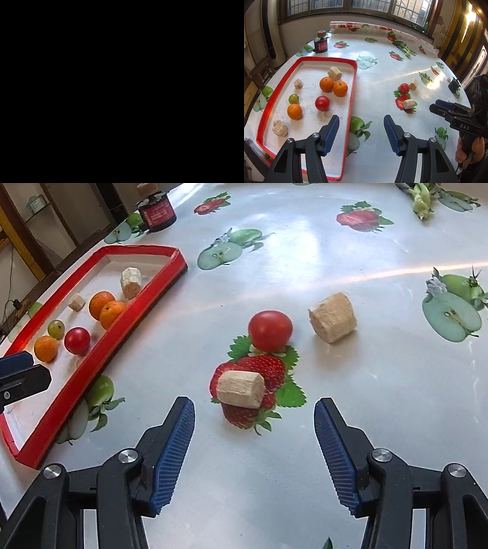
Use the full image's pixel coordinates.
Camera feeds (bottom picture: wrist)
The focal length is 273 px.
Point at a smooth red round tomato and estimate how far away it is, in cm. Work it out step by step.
Pixel: (270, 331)
Edges: (248, 331), (292, 331)
Span in the image = 292 - 248 = 44 px
Physical span ≈ 3.3 cm
Distance = focal length · physical span / span in the image = 273 · 3.3 / 44 = 20.5 cm
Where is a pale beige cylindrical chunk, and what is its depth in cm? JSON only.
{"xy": [241, 389], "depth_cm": 17.6}
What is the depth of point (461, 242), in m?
0.245
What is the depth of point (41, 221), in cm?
145.8
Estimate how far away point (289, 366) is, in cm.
20.4
